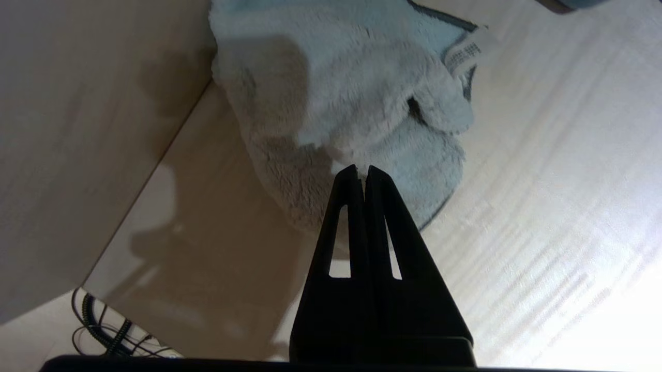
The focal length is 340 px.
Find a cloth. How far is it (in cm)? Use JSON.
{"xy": [341, 98], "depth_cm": 14.4}
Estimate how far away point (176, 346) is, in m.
0.220
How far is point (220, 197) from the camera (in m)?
0.211
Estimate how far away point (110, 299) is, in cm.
21.8
